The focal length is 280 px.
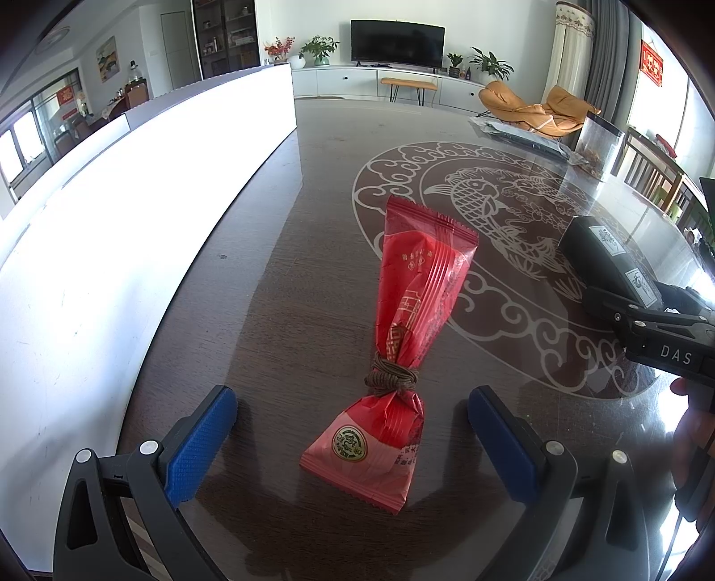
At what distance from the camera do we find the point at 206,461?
0.08 meters

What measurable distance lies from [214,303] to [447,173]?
9.27 inches

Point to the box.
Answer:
(608, 264)

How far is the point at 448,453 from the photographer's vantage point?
0.333 ft

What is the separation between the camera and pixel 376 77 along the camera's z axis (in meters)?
1.91

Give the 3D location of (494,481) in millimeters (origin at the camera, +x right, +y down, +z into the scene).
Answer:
(63, 75, 92)

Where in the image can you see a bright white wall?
[112, 215]

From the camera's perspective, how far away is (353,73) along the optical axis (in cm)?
191.5

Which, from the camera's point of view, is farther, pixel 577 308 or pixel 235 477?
pixel 577 308

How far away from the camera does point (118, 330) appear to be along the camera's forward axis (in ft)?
0.34

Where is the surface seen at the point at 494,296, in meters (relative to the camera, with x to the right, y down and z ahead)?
(0.086, -0.008, 0.149)

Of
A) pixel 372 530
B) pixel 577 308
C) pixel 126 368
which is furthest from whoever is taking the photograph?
pixel 577 308

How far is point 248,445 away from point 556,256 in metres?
0.24

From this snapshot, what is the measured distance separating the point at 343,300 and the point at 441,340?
0.06 metres

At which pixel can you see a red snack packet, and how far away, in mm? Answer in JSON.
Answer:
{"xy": [402, 349], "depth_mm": 91}

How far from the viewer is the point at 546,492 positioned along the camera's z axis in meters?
0.04

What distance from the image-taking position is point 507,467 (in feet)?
0.22

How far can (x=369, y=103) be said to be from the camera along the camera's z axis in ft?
1.36

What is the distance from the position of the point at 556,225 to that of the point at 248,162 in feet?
0.97

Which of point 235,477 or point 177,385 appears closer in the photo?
point 235,477
